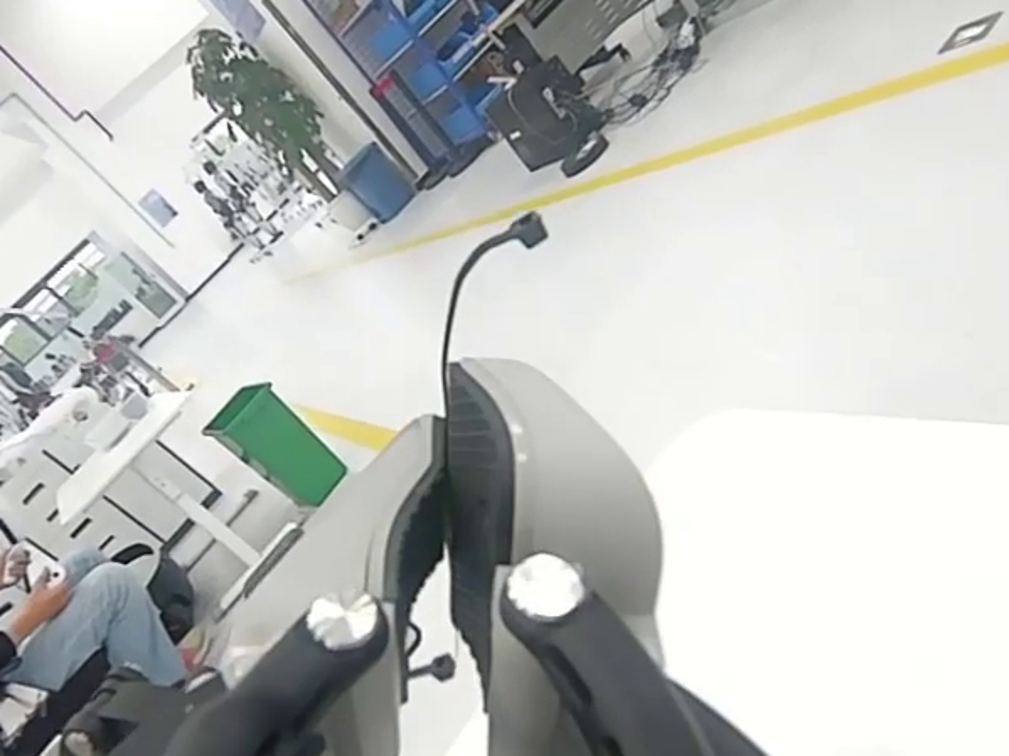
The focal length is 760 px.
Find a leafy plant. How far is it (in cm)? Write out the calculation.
Position in the image: (231, 74)
Edges: (192, 42), (332, 166)
Apparent span = √((332 - 192)² + (166 - 42)²) = 187 px
Actual span ≈ 134.8 cm
Distance from the camera = focal length · actual span / apparent span = 760 · 134.8 / 187 = 547.9 cm
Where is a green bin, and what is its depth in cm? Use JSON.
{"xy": [253, 426], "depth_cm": 256.8}
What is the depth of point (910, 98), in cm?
198.3
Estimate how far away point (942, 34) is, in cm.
209.8
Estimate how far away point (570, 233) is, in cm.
295.1
